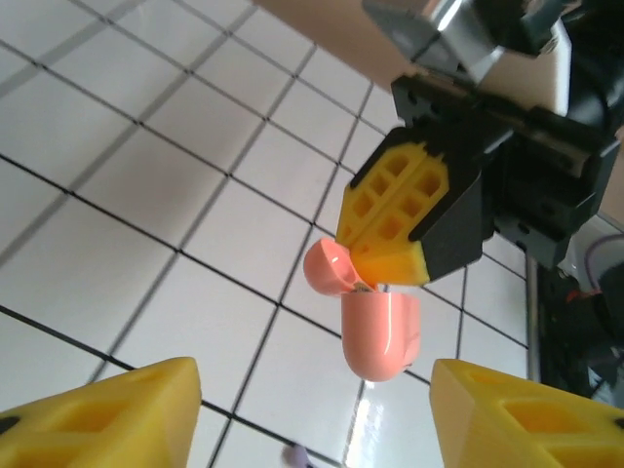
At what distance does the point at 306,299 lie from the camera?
36.3cm

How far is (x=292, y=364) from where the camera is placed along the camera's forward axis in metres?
0.330

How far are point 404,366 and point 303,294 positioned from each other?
23.4 centimetres

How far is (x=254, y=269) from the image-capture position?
1.167 feet

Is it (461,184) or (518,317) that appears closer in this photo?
(461,184)

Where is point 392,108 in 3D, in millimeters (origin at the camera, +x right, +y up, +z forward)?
(122, 189, 570)

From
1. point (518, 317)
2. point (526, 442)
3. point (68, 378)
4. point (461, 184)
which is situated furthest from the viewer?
point (518, 317)

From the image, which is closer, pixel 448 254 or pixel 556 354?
pixel 448 254

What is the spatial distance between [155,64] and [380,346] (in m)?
0.414

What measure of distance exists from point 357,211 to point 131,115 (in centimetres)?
29.6

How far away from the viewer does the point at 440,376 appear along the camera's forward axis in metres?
0.083

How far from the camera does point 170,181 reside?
360 mm

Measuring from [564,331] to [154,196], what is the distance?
49.4cm

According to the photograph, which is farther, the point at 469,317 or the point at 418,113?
the point at 469,317

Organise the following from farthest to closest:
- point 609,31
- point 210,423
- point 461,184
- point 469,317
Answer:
point 469,317
point 210,423
point 609,31
point 461,184

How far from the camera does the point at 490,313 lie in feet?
1.505

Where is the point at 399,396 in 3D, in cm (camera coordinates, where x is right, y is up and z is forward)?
(8.3, -14.9, 35.8)

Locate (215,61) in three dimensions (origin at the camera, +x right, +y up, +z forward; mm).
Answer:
(-113, 208, 459)

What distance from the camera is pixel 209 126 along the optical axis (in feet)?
1.345

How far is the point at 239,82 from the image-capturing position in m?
0.460

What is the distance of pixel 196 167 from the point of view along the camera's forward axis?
1.247 ft

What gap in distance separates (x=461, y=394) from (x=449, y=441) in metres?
0.013

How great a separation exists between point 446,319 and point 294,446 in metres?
0.217
